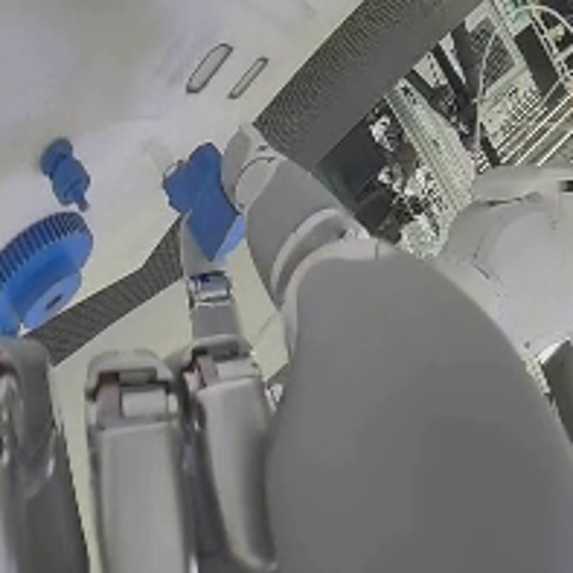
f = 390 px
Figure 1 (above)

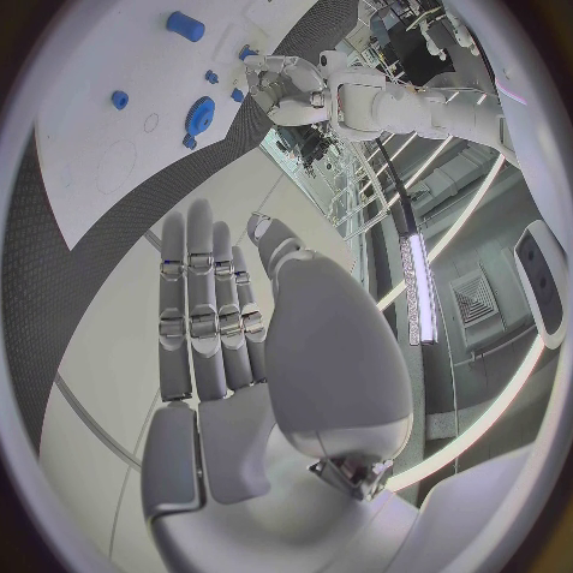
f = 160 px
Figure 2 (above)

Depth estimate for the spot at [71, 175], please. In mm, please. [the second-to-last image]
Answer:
~130 mm
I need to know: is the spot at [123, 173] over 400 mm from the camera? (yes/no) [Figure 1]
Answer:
no
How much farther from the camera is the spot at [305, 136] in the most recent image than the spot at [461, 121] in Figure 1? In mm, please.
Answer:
900 mm
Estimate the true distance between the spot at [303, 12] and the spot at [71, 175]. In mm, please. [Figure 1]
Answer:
~125 mm
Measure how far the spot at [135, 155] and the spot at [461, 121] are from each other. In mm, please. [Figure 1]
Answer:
~682 mm
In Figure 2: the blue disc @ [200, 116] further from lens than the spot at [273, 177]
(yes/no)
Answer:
no
